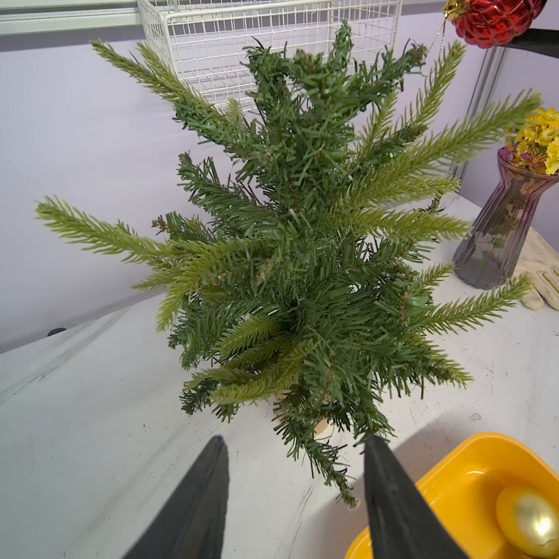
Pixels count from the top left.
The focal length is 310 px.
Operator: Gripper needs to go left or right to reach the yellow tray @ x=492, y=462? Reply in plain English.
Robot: Aligning the TCP with the yellow tray @ x=492, y=462 requires a shift to the right.
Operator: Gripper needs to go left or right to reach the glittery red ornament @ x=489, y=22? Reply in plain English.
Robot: Aligning the TCP with the glittery red ornament @ x=489, y=22 requires a shift to the right.
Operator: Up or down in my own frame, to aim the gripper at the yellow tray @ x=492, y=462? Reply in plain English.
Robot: In the gripper's own frame, pointing straight at the yellow tray @ x=492, y=462 requires the gripper to move down.
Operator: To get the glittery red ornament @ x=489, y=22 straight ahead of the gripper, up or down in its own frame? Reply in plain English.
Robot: In the end effector's frame, pointing straight at the glittery red ornament @ x=489, y=22 requires the gripper to move up.
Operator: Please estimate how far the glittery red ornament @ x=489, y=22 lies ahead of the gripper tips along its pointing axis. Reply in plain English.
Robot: In the gripper's forward direction, the gap from the tips to the glittery red ornament @ x=489, y=22 measures 0.182 m.
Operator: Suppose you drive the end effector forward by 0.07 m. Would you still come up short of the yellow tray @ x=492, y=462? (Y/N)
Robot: Y
